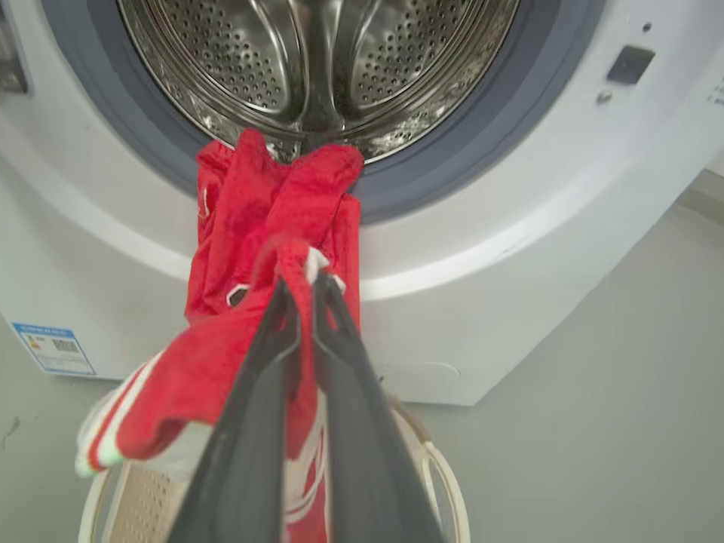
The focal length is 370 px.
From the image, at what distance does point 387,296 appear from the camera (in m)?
0.37

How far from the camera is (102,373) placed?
455 mm

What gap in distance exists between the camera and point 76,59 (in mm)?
213

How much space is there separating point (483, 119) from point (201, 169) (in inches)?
8.69

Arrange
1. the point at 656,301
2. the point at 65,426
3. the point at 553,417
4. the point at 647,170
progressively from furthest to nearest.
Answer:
the point at 656,301
the point at 553,417
the point at 65,426
the point at 647,170

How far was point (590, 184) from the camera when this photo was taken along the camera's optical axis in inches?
12.10

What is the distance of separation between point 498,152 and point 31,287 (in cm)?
44.9

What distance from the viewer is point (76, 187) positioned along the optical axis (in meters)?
0.28

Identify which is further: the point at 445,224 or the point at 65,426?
the point at 65,426

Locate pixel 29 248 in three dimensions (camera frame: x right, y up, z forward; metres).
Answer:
(-0.300, 0.020, 0.294)

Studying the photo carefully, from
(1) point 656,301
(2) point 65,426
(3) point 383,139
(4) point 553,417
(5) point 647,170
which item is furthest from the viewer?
(1) point 656,301

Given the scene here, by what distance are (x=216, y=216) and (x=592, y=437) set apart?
0.66 metres

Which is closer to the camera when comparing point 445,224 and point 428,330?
point 445,224

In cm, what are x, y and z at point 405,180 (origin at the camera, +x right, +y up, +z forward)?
(3.5, 7.6, 31.4)

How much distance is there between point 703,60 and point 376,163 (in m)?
0.23

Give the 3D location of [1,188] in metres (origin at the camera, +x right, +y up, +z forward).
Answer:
(-0.283, 0.065, 0.249)

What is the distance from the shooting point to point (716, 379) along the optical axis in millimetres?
771

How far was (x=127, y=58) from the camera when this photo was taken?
25.2 cm

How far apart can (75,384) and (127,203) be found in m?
0.34

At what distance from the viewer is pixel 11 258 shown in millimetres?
299

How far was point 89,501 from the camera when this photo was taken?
0.26 m

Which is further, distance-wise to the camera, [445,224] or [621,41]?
[445,224]

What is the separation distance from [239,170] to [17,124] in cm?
16.7
